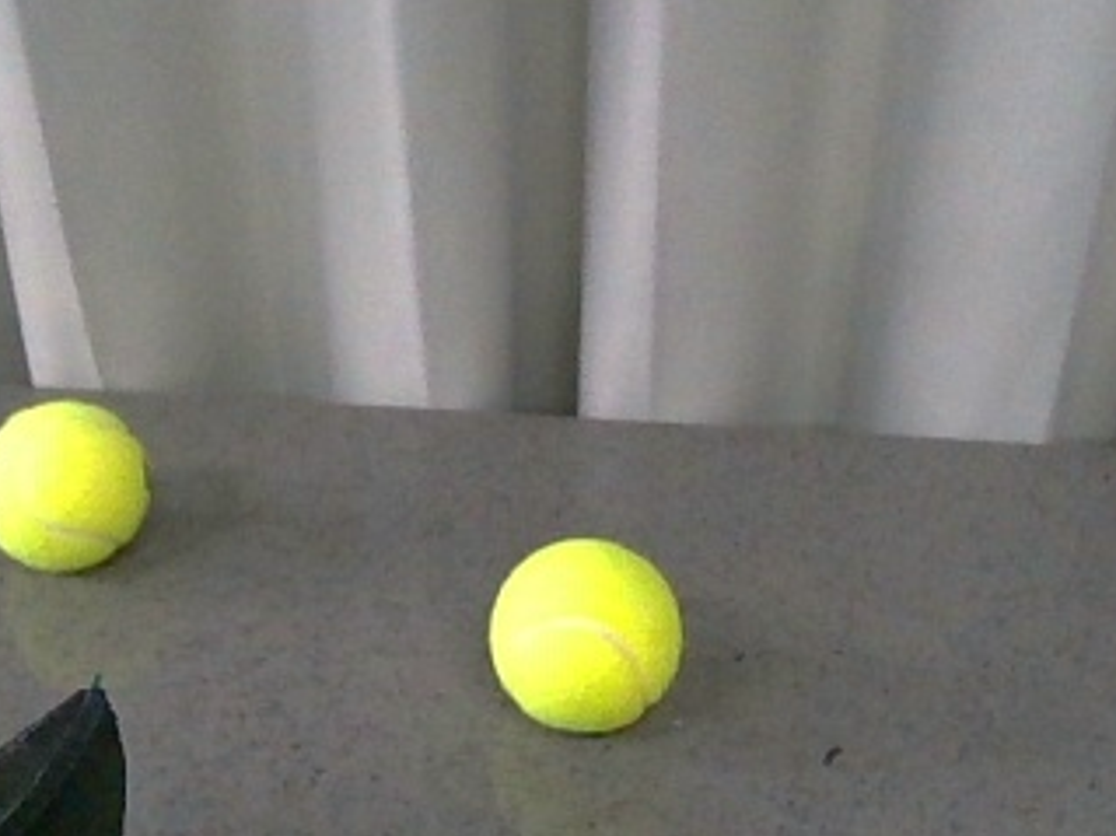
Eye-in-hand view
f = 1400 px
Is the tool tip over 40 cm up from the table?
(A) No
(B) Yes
(A)
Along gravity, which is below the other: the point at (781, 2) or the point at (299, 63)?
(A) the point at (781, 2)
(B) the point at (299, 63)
(B)
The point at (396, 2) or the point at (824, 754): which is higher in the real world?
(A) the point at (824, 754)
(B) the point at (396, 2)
(B)
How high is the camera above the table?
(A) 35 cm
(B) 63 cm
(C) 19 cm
(A)
